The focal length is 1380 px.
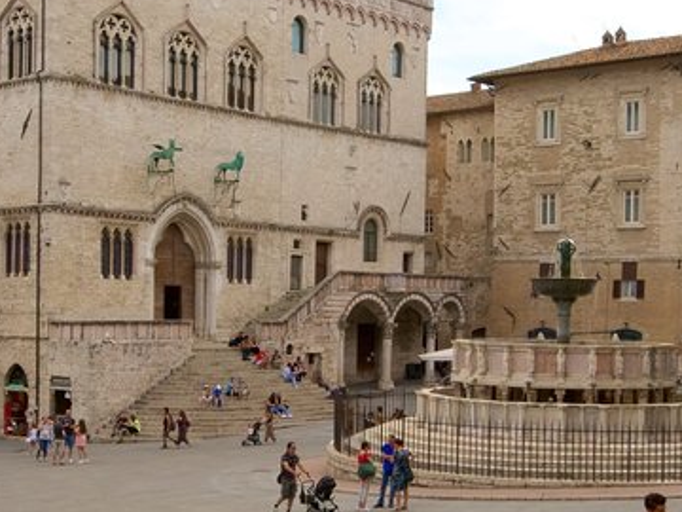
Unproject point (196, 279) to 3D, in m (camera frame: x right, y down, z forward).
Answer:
(-4.99, 0.81, 47.08)

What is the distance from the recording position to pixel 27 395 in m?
41.9

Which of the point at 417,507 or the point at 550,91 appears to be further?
the point at 550,91

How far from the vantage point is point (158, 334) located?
42.0 m

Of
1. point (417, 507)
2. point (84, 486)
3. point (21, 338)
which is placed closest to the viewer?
point (417, 507)

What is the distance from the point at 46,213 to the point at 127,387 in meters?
5.90

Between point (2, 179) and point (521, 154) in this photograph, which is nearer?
point (2, 179)

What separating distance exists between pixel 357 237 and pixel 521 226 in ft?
27.1

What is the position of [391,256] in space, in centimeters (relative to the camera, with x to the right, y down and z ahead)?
(198, 2, 5577)

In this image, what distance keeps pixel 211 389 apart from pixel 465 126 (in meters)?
29.5

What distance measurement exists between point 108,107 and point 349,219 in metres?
13.1

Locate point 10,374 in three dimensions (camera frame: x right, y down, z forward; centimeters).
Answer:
(-1029, 369, 4229)

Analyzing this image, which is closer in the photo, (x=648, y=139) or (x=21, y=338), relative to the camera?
(x=21, y=338)

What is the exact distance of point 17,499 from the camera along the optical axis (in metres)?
27.3

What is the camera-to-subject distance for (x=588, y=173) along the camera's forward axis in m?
56.5

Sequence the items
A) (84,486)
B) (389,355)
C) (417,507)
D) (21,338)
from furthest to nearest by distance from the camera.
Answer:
(389,355) > (21,338) > (84,486) > (417,507)

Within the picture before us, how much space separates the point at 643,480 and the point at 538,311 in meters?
30.9

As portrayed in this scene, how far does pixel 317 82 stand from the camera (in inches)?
2055

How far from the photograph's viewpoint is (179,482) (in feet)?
96.0

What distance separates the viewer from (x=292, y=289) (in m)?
50.5

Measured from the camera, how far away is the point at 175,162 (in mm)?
45750

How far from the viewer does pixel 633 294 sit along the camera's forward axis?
55.1m

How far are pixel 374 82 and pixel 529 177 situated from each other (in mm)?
8205
